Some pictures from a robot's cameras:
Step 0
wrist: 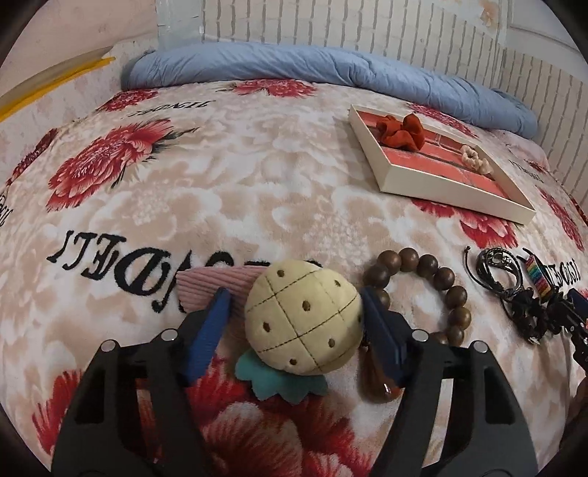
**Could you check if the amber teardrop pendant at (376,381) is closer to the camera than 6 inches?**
Yep.

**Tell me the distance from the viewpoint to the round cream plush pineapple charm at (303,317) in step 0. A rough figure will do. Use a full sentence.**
The round cream plush pineapple charm at (303,317) in step 0 lies at roughly 4 inches from the camera.

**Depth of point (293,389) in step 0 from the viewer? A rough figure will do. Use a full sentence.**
Point (293,389) in step 0 appears at a camera distance of 4 inches.

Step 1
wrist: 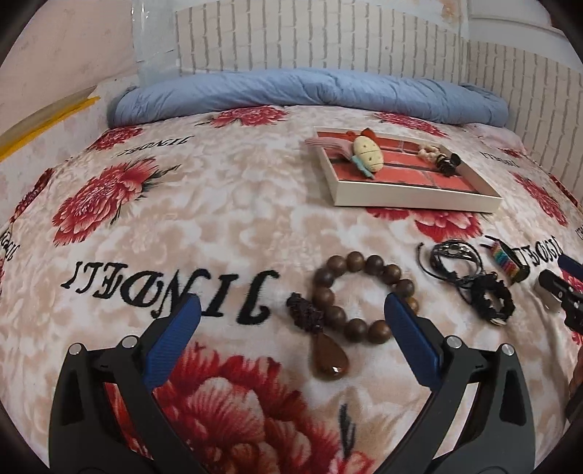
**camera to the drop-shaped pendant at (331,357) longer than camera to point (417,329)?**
Yep.

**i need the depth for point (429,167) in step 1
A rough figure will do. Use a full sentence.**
The distance from the camera to point (429,167) in step 1 is 15 inches.

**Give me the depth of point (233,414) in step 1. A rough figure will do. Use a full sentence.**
The camera is separated from point (233,414) in step 1 by 4 inches.

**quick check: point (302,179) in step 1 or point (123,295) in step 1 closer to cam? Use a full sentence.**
Of point (302,179) in step 1 and point (123,295) in step 1, the camera is closer to point (123,295) in step 1.

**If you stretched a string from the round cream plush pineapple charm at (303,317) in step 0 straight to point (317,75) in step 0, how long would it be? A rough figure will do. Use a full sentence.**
Measured point to point, the round cream plush pineapple charm at (303,317) in step 0 and point (317,75) in step 0 are 32 inches apart.

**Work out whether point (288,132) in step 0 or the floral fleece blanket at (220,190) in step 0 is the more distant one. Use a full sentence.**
Between the floral fleece blanket at (220,190) in step 0 and point (288,132) in step 0, the one that lies farther from the camera is point (288,132) in step 0.

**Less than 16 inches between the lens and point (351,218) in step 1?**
Yep.

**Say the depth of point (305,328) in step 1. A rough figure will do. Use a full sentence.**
The depth of point (305,328) in step 1 is 6 inches.

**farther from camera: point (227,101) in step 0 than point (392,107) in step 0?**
Nope.

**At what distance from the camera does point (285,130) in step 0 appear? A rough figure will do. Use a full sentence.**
Along the camera's viewing axis, point (285,130) in step 0 is 12 inches out.

